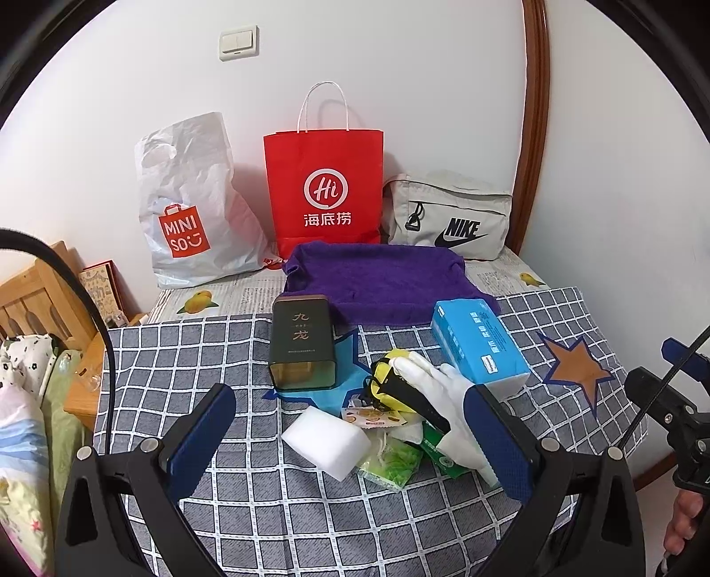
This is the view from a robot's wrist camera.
| the surface at (428, 346) z distance from camera | 40.4 centimetres |
| lens-to-surface at (355, 203) distance | 52.4 centimetres |
| the surface at (292, 205) depth from viewpoint | 51.6 centimetres |
| the surface at (355, 203) ↔ the surface at (342, 448) distance | 45.2 centimetres |
| the surface at (428, 346) ↔ the surface at (292, 205) distance | 37.4 centimetres |
